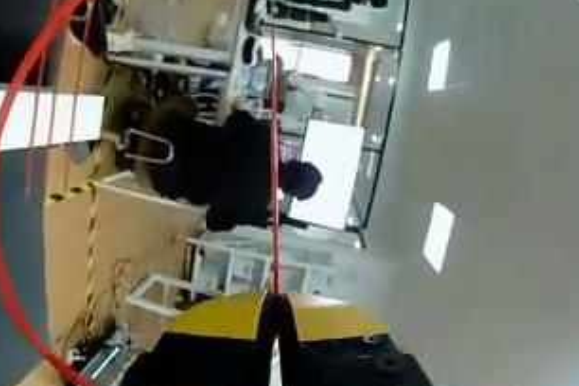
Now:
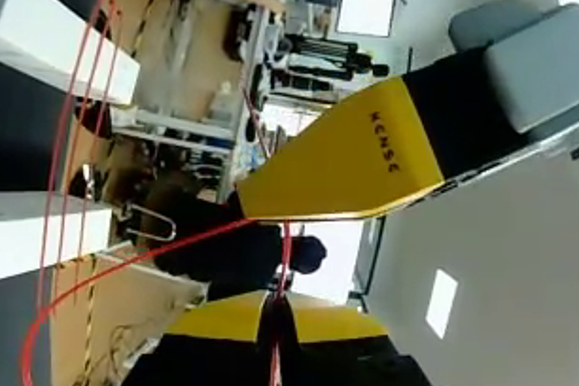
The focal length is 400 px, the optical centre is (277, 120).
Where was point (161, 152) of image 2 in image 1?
[159, 81]
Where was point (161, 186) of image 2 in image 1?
[159, 110]
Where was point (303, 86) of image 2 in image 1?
[301, 17]
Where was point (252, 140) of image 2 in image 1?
[249, 63]
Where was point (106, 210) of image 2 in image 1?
[98, 97]
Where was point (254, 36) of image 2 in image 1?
out of view
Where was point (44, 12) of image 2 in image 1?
out of view
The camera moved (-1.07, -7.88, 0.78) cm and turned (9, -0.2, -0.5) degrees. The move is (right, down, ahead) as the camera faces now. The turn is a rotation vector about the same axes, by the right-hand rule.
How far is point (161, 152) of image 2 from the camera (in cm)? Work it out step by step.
In image 1: (159, 81)
Lens distortion: small
Without the rotation = (159, 81) rotated by (-9, 0.2, 0.5) degrees = (161, 143)
Disparity in y = 143 - 152 = -9 px, too small to triangulate
Depth by eye: about 283.7 cm
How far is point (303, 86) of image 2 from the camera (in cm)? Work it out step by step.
In image 1: (301, 17)
Lens distortion: small
Without the rotation = (301, 17) rotated by (-9, 0.2, 0.5) degrees = (302, 82)
Disparity in y = 82 - 86 = -4 px, too small to triangulate
Depth by eye: about 545.0 cm
